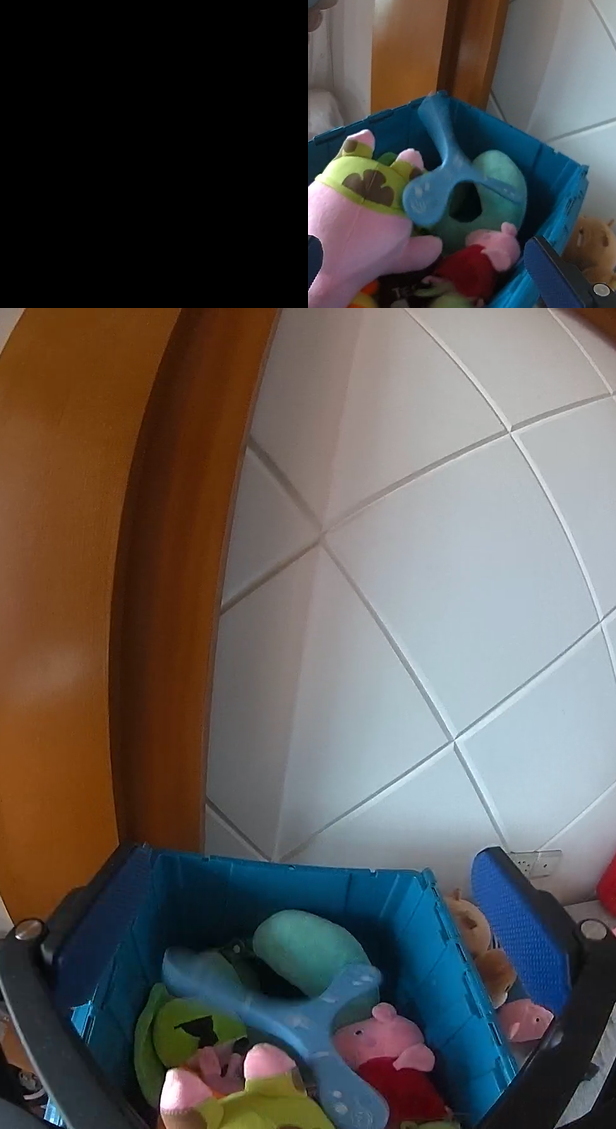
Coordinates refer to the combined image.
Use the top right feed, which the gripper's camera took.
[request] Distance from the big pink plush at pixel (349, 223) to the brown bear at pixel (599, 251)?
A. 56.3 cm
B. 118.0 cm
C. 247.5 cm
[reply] A. 56.3 cm
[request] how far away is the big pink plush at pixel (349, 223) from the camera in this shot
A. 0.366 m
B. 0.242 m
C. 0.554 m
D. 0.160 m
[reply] B. 0.242 m
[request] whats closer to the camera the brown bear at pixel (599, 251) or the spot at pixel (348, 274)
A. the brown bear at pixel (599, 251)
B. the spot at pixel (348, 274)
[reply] B. the spot at pixel (348, 274)
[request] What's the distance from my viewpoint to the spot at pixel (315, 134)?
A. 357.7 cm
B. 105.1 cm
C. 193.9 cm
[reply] B. 105.1 cm
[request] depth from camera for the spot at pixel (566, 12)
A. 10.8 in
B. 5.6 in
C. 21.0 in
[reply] C. 21.0 in
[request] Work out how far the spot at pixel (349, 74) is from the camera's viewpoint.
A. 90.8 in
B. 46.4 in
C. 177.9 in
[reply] B. 46.4 in
